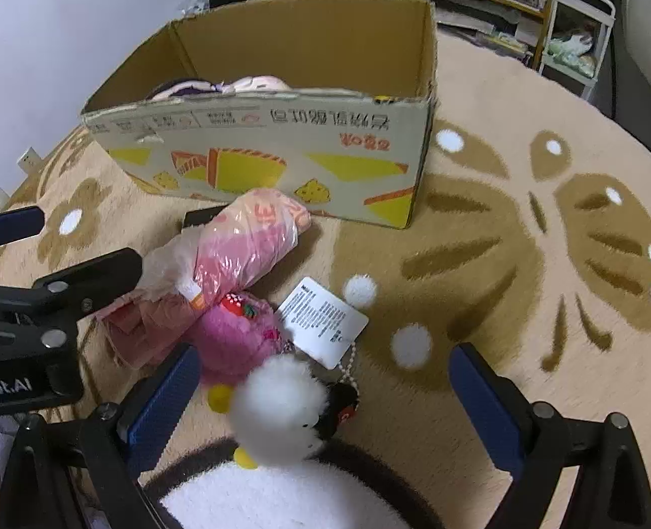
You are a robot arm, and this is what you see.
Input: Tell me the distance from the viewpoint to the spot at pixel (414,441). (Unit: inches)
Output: I'd say 6 in.
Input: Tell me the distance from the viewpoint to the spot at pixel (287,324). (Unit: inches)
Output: I'd say 8 in.
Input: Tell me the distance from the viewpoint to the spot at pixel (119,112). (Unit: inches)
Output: I'd say 6 in.
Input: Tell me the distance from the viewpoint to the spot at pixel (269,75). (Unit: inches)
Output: I'd say 10 in.
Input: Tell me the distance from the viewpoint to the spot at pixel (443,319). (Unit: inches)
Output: I'd say 7 in.
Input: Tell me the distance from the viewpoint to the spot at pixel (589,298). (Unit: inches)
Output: I'd say 7 in.
